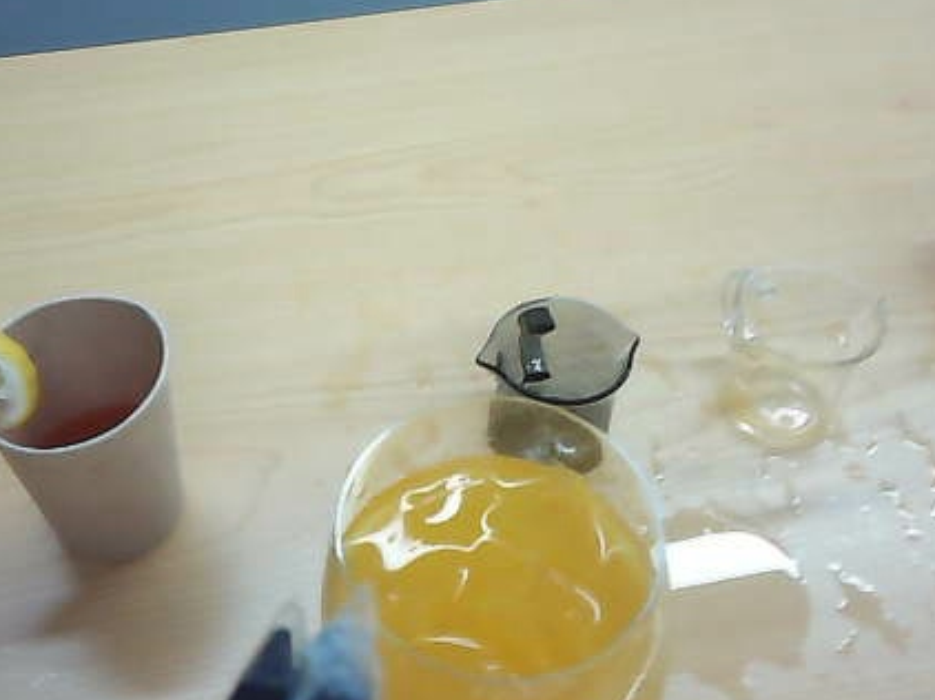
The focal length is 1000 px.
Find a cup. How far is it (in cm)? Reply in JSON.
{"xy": [94, 455], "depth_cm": 35.4}
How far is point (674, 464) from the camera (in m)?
0.45
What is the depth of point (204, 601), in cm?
40.6
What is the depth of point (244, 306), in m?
0.53
